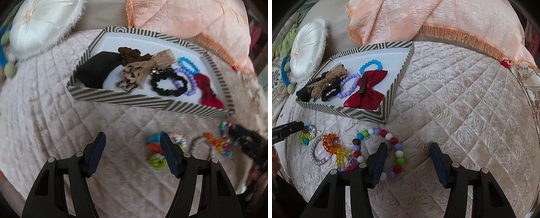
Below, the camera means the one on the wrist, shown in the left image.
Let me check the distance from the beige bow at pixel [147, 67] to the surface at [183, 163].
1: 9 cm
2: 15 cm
2
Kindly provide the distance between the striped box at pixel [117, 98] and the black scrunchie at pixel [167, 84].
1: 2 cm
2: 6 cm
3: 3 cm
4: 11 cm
4
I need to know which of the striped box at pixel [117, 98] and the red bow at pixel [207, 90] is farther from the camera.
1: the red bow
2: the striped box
1
